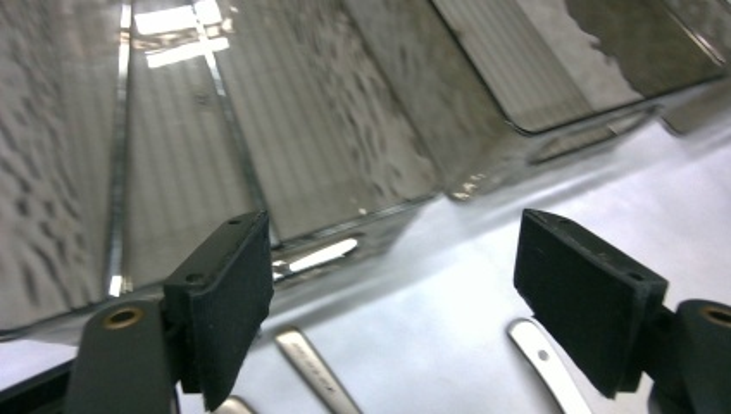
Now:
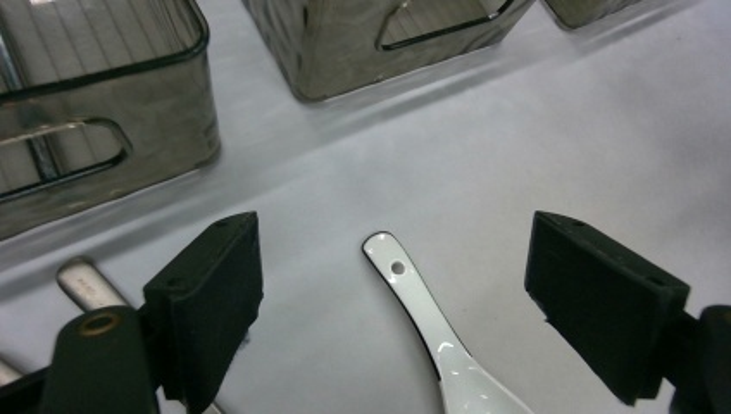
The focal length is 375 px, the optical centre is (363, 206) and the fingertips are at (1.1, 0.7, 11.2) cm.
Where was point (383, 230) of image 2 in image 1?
[525, 317]
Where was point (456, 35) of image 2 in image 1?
[587, 149]
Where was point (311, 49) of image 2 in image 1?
[481, 169]
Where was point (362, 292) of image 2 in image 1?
[509, 372]
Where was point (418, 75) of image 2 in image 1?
[546, 177]
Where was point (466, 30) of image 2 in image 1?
[596, 145]
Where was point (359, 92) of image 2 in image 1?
[499, 192]
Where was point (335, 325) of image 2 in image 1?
[488, 402]
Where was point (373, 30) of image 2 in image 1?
[532, 155]
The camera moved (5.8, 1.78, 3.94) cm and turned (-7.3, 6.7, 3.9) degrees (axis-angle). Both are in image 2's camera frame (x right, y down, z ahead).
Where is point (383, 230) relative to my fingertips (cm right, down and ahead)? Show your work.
Same point in image 1: (525, 317)
Lens distortion: small
With the camera's turn undone = (525, 317) rotated by (7.3, -6.7, -3.9) degrees = (477, 254)
Disparity in x = 477 - 383 = 94 px
Pixels from centre = 477 - 363 = 114 px
Depth = (focal length · move right - pixels from centre · move ahead) / disparity = (375 · 5.8 - 114 · 3.94) / 94 = (2175 - 449.16) / 94 = 1725.84 / 94 = 18.4 cm
Right of the camera = (x - centre x) · depth / focal length = (383 - 363) · 18.4 / 375 = 1.0 cm
Down from the camera = (y - centre y) · depth / focal length = (230 - 206) · 18.4 / 375 = 1.2 cm
Offset = (right, down, depth) - fingertips = (1.0, 1.2, 18.4) - (1.1, 0.7, 11.2) = (-0.1, 0.5, 7.2) cm
Is that point where the fingertips would close? no
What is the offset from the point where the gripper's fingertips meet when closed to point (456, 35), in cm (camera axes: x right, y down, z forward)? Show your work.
Same point in image 1: (587, 149)
Lens distortion: small
With the camera's turn undone = (587, 149) rotated by (7.3, -6.7, -3.9) degrees = (531, 90)
Disparity in x = 531 - 456 = 75 px
Pixels from centre = 531 - 363 = 168 px
Depth = (focal length · move right - pixels from centre · move ahead) / disparity = (375 · 5.8 - 168 · 3.94) / 75 = (2175 - 661.92) / 75 = 1513.08 / 75 = 20.2 cm
Right of the camera = (x - centre x) · depth / focal length = (456 - 363) · 20.2 / 375 = 5.0 cm
Down from the camera = (y - centre y) · depth / focal length = (35 - 206) · 20.2 / 375 = -9.2 cm
Offset = (right, down, depth) - fingertips = (5.0, -9.2, 20.2) - (1.1, 0.7, 11.2) = (3.9, -9.9, 9.0) cm
Is that point where the fingertips would close? no
